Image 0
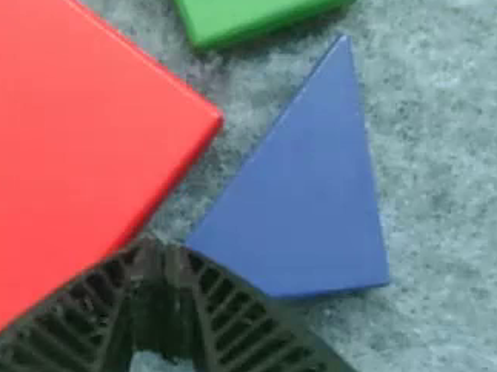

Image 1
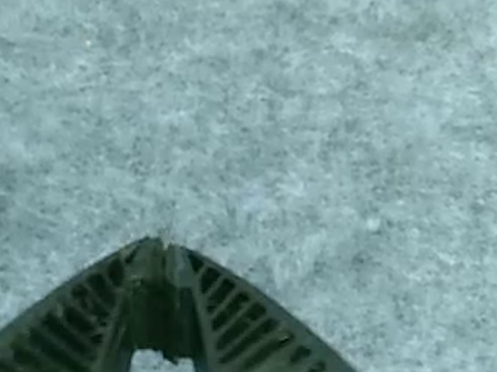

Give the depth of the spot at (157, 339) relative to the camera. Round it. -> It's 12 centimetres away.
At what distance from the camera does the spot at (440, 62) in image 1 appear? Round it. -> Looks like 16 centimetres.
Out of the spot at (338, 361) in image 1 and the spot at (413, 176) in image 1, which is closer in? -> The closer one is the spot at (338, 361) in image 1.
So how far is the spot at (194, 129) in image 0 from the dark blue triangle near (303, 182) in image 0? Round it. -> 2 centimetres or so.
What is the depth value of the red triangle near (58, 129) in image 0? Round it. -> Roughly 13 centimetres.
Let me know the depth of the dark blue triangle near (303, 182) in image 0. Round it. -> Estimated at 13 centimetres.
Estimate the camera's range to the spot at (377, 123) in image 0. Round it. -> 14 centimetres or so.
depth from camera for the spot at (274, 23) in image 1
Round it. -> It's about 15 centimetres away.
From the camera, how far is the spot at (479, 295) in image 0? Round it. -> The camera is 14 centimetres from the spot at (479, 295) in image 0.
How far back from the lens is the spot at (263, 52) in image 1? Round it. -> Roughly 15 centimetres from the viewpoint.
